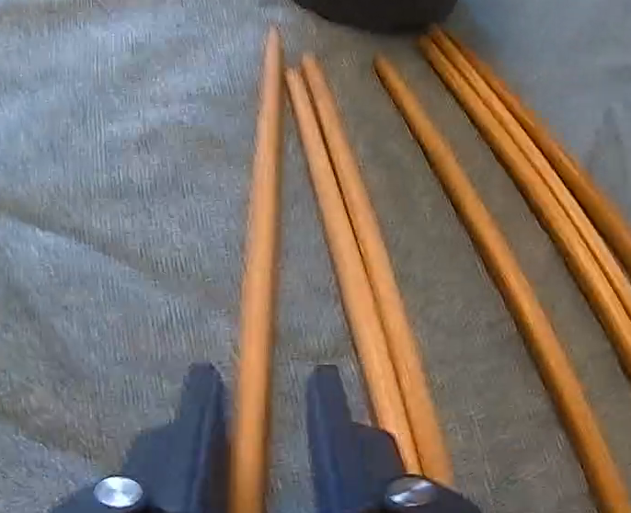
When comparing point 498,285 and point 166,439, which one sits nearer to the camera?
point 166,439

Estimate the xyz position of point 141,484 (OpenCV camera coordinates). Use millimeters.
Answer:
(-26, 35, 79)

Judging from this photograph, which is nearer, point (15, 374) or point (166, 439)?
point (166, 439)

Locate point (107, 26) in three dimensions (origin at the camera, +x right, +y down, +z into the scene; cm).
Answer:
(-7.1, -8.0, 17.5)

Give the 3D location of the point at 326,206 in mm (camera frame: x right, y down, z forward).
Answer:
(3, -13, 151)

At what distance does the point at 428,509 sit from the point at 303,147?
111mm

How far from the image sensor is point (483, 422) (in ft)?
0.434

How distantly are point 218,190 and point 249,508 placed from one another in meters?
0.083

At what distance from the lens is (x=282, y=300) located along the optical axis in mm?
140

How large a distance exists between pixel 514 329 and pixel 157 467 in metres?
0.100

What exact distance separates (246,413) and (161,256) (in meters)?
0.046

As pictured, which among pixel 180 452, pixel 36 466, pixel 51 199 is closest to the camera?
pixel 180 452

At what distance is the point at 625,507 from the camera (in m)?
0.119

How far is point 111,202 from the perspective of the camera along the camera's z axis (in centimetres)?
14.5

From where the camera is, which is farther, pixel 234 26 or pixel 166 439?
pixel 234 26

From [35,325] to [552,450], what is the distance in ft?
0.439

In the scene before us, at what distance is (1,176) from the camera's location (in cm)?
14.3

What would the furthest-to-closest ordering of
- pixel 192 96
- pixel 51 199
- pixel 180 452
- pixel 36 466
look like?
pixel 192 96, pixel 51 199, pixel 36 466, pixel 180 452

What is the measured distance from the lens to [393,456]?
93 millimetres

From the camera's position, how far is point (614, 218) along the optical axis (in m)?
0.161

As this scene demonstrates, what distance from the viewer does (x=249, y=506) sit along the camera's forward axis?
113mm

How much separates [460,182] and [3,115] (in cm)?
14.0

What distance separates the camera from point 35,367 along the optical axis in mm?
122
